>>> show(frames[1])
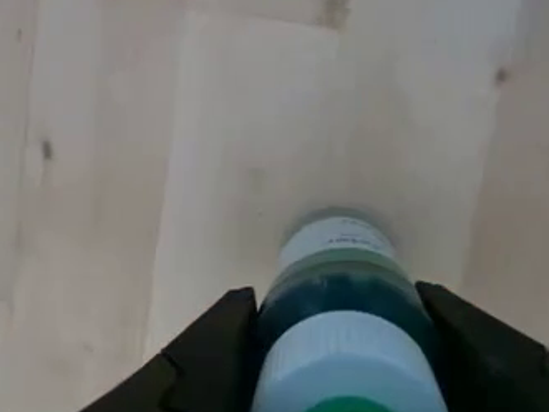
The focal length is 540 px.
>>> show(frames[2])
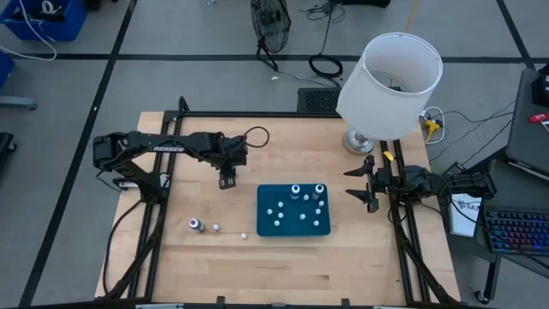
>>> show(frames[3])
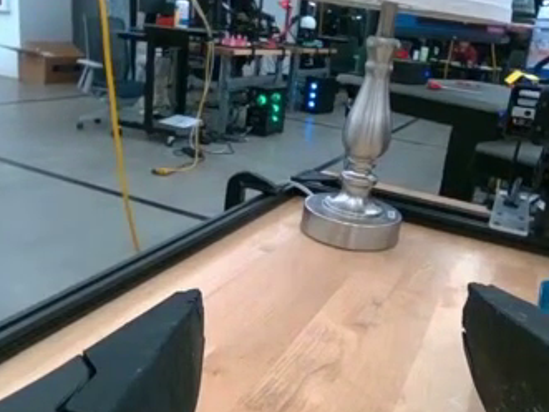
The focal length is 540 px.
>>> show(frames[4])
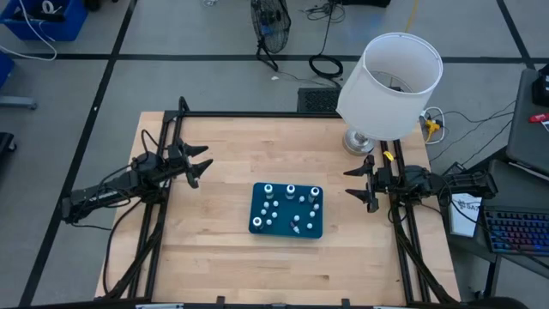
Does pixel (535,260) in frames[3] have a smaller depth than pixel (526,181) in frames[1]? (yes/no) No.
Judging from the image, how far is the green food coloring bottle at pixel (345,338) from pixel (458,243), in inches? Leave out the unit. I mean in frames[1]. 3.6
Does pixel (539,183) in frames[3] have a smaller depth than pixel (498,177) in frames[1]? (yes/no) No.
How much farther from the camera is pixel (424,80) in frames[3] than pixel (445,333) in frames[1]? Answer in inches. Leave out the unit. 45.0
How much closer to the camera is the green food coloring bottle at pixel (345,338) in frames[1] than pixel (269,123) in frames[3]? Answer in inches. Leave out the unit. 155.8
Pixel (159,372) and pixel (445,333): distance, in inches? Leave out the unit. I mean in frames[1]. 1.8
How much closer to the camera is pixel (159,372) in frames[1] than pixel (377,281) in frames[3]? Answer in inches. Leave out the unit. 18.7
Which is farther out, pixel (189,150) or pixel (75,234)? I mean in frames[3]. pixel (189,150)
